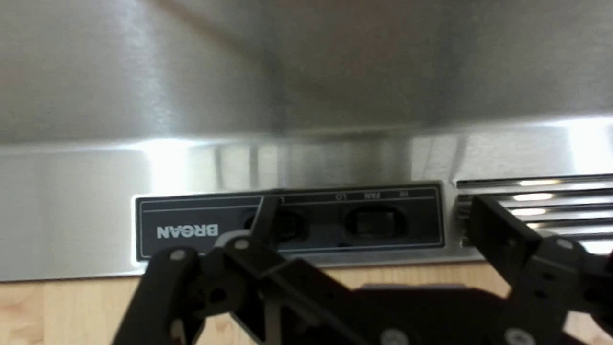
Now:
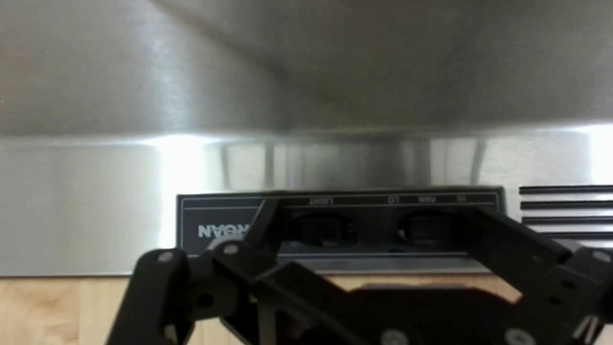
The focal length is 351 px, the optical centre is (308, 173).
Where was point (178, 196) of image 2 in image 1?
[138, 199]
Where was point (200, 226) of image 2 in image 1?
[158, 227]
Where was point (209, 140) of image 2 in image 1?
[166, 145]
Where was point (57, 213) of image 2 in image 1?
[19, 220]
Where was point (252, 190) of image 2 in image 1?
[208, 192]
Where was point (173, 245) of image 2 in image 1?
[134, 247]
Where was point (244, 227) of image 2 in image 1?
[201, 227]
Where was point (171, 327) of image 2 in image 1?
on the gripper
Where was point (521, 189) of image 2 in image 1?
[458, 183]
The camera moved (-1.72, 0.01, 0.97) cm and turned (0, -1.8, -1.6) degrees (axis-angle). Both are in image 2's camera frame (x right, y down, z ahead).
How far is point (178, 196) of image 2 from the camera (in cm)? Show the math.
Match in image 1: (138, 199)
Lens distortion: small
Without the rotation = (138, 199) rotated by (0, 1.8, 1.6) degrees = (151, 194)
Parallax in x = 151 − 178 = -27 px
Pixels from centre = 151 − 308 = -157 px
Depth = (focal length × move right − pixels from centre × move ahead) ÷ parallax = (351 × (-1.72) − (-157) × 0.97) ÷ (-27) = (-603.72 − (-152.29)) ÷ (-27) = -451.43 ÷ (-27) = 16.7 cm
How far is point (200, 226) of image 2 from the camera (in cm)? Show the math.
Match in image 1: (158, 227)
Lens distortion: small
Without the rotation = (158, 227) rotated by (0, 1.8, 1.6) degrees = (169, 222)
Parallax in x = 169 − 200 = -31 px
Pixels from centre = 169 − 308 = -139 px
Depth = (focal length × move right − pixels from centre × move ahead) ÷ parallax = (351 × (-1.72) − (-139) × 0.97) ÷ (-31) = (-603.72 − (-134.83)) ÷ (-31) = -468.89 ÷ (-31) = 15.1 cm
